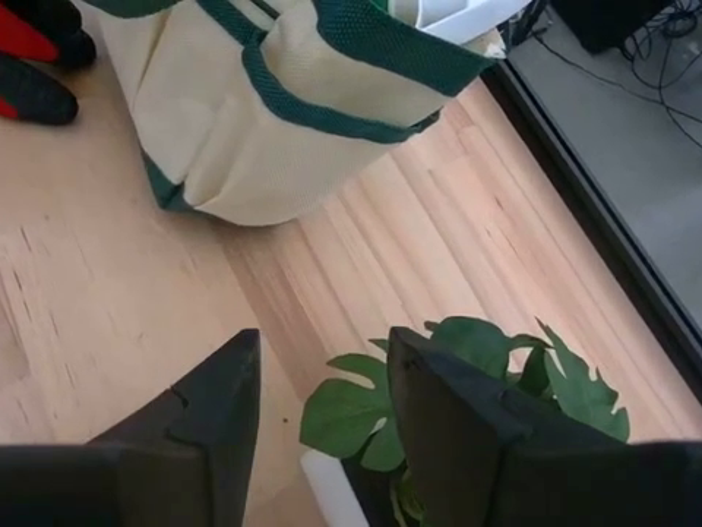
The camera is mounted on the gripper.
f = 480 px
Input: Aligning with the gardening bag near 281,88. Lateral correction? Vertical correction? In mm, please.
Output: 11mm to the left and 55mm up should do it.
Input: How far away along the pointing direction is the gardening bag near 281,88 from the gripper fingertips? In mm, please.
Output: Estimated 95mm.
Input: camera to the potted plant distance pls
In mm, please.
Output: It's about 150mm away.
